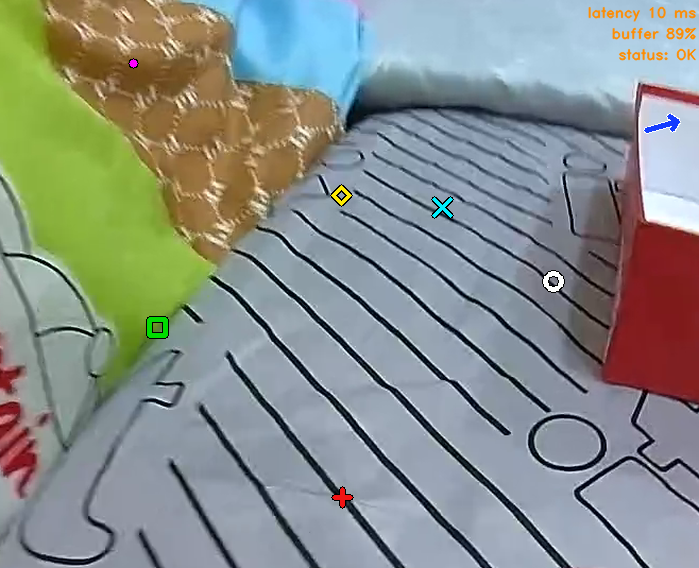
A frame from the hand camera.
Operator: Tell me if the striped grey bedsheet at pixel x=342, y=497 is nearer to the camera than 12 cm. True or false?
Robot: false
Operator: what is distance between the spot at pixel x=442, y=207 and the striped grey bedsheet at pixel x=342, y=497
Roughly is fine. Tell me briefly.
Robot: It comes to 18 cm.
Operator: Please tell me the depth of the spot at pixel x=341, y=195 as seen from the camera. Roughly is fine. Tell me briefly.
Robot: That's 34 cm.
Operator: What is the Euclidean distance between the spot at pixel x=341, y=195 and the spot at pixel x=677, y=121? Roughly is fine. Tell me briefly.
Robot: I get 19 cm.
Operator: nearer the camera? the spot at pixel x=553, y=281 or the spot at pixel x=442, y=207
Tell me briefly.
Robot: That would be the spot at pixel x=553, y=281.
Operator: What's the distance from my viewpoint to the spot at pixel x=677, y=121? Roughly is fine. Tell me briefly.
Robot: Its depth is about 32 cm.
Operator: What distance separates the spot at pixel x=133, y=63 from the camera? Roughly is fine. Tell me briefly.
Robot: Around 34 cm.
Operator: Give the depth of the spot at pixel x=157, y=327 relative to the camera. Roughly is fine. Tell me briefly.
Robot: About 26 cm.
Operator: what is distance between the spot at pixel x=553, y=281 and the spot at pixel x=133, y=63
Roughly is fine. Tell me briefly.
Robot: Roughly 25 cm in a straight line.
